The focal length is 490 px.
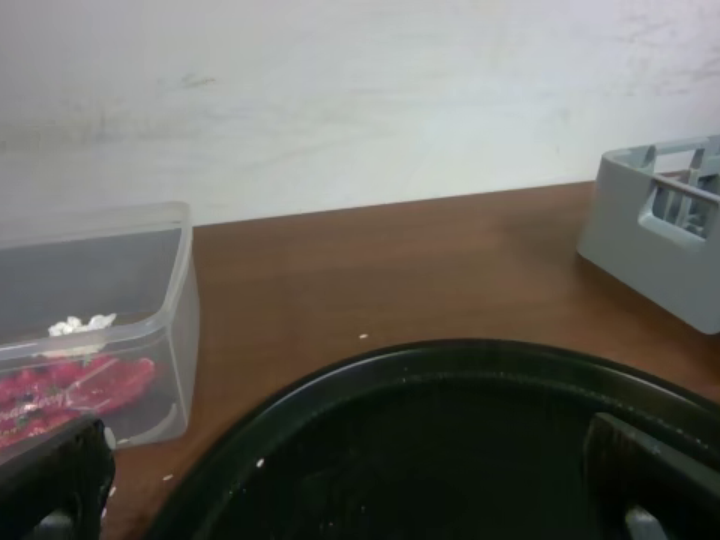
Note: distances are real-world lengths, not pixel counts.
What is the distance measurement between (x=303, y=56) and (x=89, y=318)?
1.153ft

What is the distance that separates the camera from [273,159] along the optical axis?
1.926 feet

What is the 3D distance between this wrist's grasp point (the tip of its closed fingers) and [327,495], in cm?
20.1

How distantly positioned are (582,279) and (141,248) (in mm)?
404

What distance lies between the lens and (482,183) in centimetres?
65.8

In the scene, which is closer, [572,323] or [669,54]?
[572,323]

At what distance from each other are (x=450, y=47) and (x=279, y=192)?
265 mm

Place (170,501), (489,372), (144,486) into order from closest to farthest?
(170,501) < (144,486) < (489,372)

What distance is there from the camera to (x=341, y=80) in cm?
55.8

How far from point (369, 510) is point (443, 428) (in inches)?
2.91

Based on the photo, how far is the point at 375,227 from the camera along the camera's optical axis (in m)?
0.59

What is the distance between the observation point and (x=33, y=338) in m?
0.42

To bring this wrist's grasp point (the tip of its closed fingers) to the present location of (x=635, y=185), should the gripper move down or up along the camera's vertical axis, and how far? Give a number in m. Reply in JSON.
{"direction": "up", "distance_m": 0.109}

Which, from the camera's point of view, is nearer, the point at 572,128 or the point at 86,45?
the point at 86,45

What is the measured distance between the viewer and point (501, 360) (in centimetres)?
35.0

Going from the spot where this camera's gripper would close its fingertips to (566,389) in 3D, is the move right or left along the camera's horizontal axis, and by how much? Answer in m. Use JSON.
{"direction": "right", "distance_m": 0.144}

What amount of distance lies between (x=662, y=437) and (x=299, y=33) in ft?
1.62

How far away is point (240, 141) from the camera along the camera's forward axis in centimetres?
56.9

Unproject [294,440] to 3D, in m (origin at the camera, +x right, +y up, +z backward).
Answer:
(-0.041, -0.107, -0.306)

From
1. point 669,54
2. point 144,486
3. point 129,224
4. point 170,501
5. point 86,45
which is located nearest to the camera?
point 170,501

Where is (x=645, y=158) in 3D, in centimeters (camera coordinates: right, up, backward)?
(28.2, 11.0, -48.4)

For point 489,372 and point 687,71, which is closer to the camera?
point 489,372

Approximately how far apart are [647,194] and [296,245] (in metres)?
0.35

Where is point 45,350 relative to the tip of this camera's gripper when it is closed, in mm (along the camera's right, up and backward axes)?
(-155, -6, -145)

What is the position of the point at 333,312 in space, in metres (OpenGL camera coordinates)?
(-0.024, -0.038, -0.436)

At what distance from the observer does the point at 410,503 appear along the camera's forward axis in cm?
26.7

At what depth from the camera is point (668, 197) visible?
412mm
